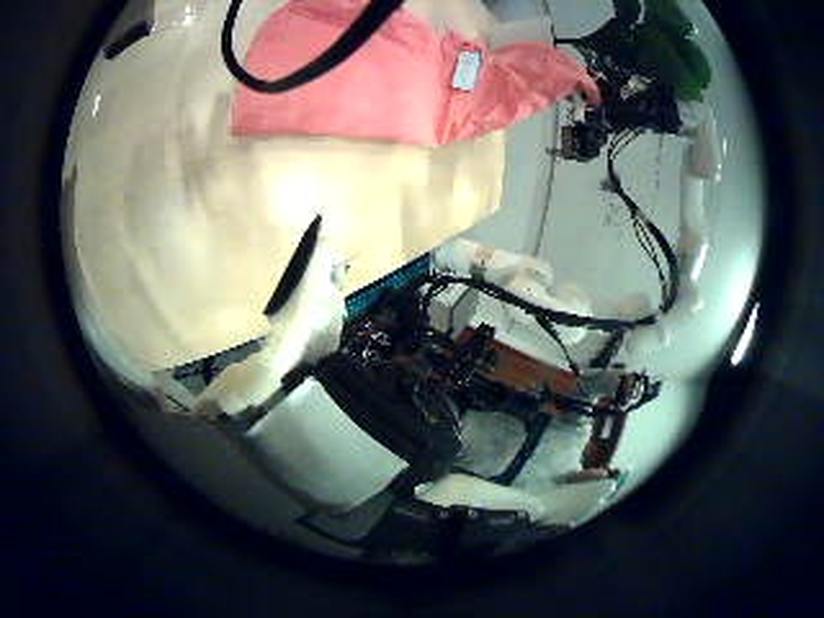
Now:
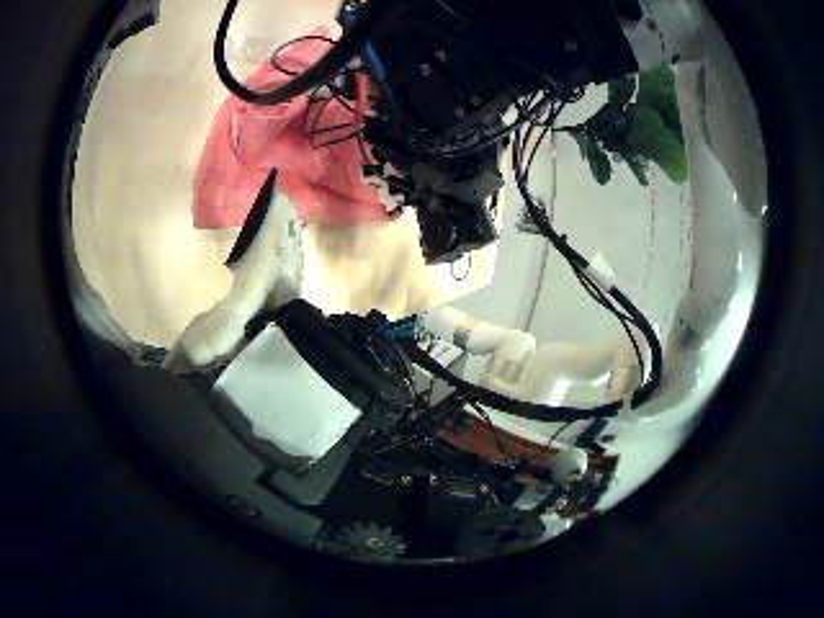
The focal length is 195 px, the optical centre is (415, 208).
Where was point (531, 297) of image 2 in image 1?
[540, 216]
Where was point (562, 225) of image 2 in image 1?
hidden
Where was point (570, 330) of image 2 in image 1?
[580, 250]
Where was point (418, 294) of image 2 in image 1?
[430, 225]
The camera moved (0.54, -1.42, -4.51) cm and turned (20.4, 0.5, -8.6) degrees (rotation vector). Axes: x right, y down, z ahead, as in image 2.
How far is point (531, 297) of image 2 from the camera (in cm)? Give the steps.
In image 1: (540, 216)
Lens distortion: too large to triangulate
Depth: about 103.7 cm
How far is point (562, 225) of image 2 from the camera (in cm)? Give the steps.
In image 1: hidden, so can't triangulate
Depth: about 96.1 cm
